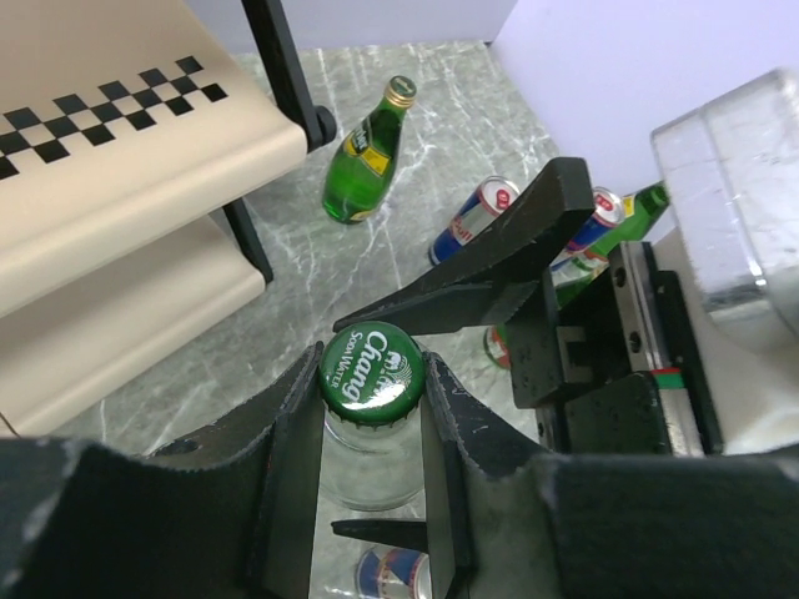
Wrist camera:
The slim can at [608, 215] appears at a camera distance of 55.5cm.
When the bottle at [365, 161] and the green cap at [372, 365] are compared by distance to the camera, the closer is the green cap.
The real-world width of the bottle at [365, 161] is close to 5.6cm.
